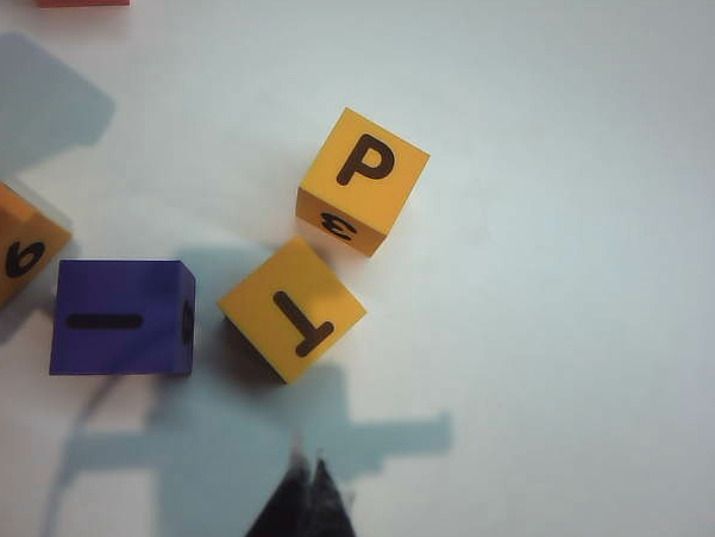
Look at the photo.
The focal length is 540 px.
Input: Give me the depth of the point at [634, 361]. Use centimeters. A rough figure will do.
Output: 33 cm
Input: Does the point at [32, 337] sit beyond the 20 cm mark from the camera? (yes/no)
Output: Yes
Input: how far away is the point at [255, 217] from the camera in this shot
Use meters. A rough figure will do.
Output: 0.31 m
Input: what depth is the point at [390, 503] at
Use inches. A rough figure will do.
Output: 11 in
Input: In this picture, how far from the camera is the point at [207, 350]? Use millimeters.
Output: 290 mm
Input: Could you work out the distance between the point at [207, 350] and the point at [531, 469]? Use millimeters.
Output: 190 mm
